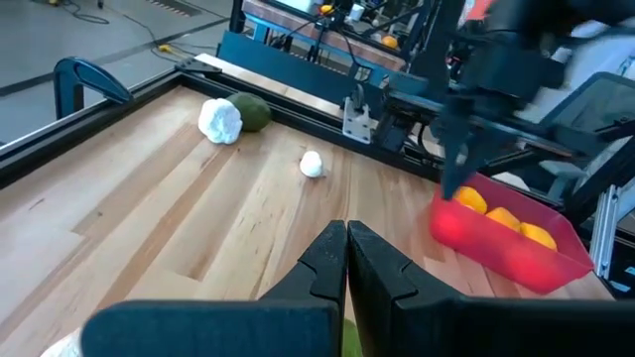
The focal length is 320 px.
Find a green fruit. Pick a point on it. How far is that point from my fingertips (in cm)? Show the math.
Where the fingertips would meet: at (349, 237), depth ≈ 11.0 cm
Green fruit: at (250, 104), depth ≈ 46.0 cm
Ahead = object depth − fingertip depth = 46.0 − 11.0 = 35.0 cm
Right of the fingertips ≈ -10.9 cm
Down from the fingertips ≈ -12.9 cm
Distance = √(ahead² + right² + down²) = √(35.0² + (-10.9)² + (-12.9)²) = 38.9 cm
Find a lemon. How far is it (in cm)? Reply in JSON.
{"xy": [477, 199], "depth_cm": 46.3}
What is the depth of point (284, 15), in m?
1.427
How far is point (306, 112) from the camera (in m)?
0.581
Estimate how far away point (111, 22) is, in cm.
300.4
